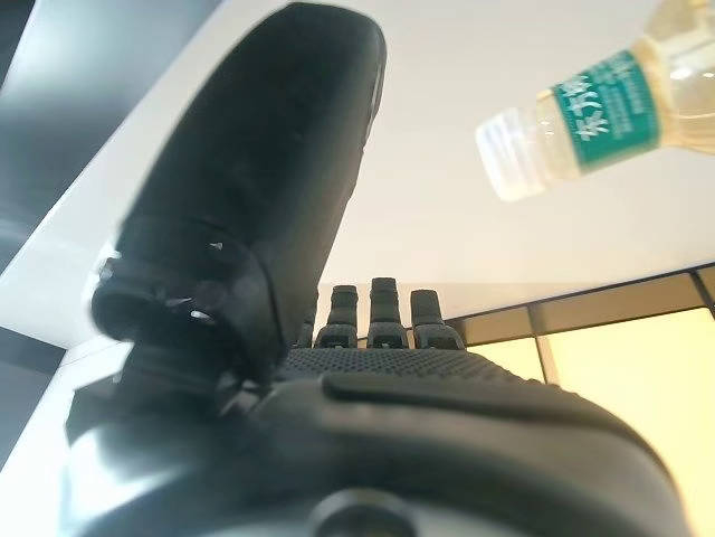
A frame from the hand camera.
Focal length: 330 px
Prompt: What's the z-distance of the spot at pixel column 391, row 73 from the camera? In millimeters, please. A rough figure will do. Answer in JSON.
Response: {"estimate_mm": 308}

Prompt: Please tell me the depth of the spot at pixel column 409, row 283 as seen from the camera. In millimeters, please. A rough figure will do. Answer in JSON.
Response: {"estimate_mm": 583}

Prompt: Estimate how far the spot at pixel column 391, row 73 lies from the spot at pixel column 409, row 283 in the physical scene. In millimeters, please. A rough figure will do. Answer in JSON.
Response: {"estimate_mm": 353}

